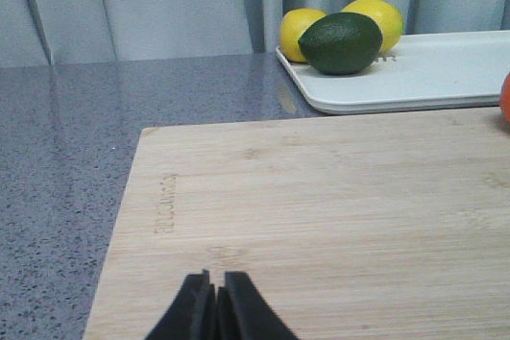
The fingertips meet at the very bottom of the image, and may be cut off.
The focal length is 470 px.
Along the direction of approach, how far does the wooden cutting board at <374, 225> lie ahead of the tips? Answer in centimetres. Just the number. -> 11.2
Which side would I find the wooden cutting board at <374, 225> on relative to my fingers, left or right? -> right
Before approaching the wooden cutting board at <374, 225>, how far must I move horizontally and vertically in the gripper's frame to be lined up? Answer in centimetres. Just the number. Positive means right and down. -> 7.9, 2.2
